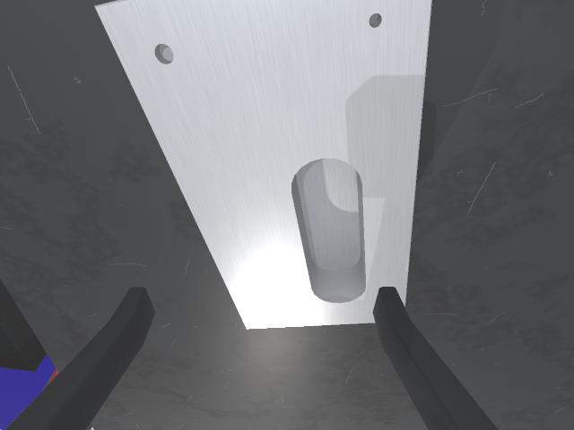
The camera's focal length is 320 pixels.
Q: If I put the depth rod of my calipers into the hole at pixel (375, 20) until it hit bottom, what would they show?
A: 0.8 centimetres
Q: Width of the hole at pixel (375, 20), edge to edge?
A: 0.4 centimetres
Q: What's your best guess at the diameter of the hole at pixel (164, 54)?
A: 0.7 centimetres
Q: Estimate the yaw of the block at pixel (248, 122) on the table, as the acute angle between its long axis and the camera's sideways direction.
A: 80 degrees
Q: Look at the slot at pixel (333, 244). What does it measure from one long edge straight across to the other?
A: 3.4 centimetres
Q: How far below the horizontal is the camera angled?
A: 50 degrees
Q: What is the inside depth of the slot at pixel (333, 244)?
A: 2.8 centimetres
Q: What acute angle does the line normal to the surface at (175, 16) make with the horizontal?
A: 90 degrees
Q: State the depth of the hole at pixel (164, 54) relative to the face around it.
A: 0.5 centimetres
